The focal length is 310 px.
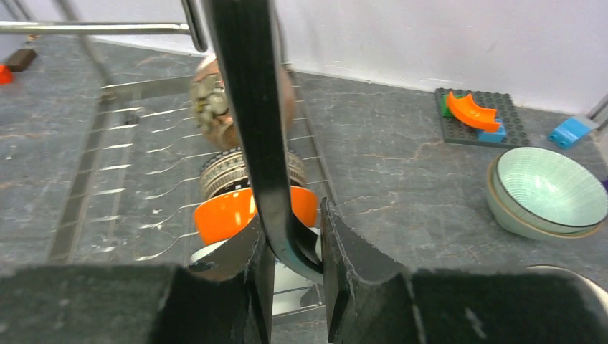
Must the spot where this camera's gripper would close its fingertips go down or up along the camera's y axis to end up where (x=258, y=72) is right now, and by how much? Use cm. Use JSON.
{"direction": "up", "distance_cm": 3.4}

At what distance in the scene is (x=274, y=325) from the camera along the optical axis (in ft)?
1.05

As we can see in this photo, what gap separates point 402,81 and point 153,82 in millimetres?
457

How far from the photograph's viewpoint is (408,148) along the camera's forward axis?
1.554 feet

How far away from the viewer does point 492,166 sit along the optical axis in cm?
36.4

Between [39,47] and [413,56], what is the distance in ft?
2.53

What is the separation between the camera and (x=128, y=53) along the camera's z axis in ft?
2.10

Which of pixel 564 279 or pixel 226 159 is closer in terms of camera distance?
pixel 564 279

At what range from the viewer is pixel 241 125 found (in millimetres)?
62

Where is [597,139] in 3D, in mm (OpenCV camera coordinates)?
(497, -57, 518)

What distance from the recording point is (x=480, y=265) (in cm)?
35.8

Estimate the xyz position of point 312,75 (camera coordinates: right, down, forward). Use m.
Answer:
(0.018, -0.186, 0.590)

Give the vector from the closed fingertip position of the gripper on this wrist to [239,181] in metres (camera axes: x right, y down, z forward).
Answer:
(-0.054, -0.009, 0.125)

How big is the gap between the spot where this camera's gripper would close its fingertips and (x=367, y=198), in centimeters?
28.3

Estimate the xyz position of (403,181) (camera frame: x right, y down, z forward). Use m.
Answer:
(0.141, 0.012, 0.435)

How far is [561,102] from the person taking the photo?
537 mm

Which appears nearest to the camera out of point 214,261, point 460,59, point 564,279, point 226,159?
point 564,279

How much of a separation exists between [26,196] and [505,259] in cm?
62.2

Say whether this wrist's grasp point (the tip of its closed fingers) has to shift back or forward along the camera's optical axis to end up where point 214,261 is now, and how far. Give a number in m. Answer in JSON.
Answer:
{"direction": "back", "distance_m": 0.072}

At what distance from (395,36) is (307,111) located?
0.656ft

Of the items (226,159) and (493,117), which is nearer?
(226,159)

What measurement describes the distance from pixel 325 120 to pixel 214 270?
0.46 metres

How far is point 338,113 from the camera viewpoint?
524 millimetres

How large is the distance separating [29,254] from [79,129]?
218mm

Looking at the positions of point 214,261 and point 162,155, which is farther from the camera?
point 162,155

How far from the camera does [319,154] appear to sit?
464 millimetres

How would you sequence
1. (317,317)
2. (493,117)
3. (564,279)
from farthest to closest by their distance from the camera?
(493,117) > (317,317) > (564,279)
